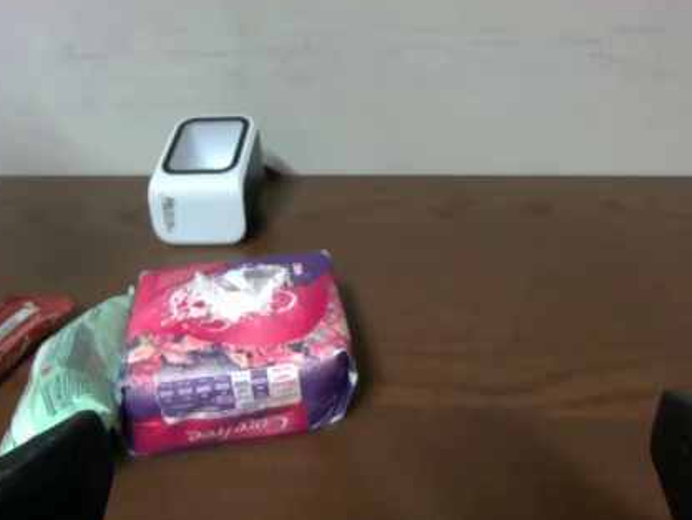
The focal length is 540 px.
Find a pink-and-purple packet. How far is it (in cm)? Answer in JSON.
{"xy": [238, 372], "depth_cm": 28.0}
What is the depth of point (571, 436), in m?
0.296
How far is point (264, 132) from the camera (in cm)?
59.8
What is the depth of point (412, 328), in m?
0.382
